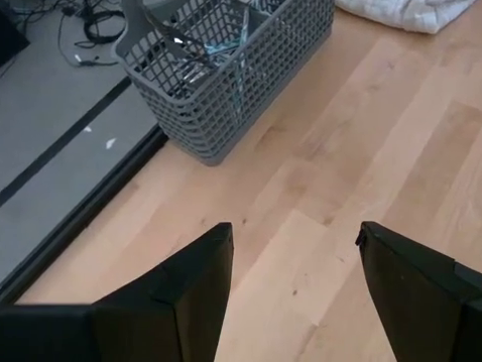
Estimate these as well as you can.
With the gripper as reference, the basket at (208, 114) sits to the left.
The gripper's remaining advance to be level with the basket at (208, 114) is 10.2 inches.
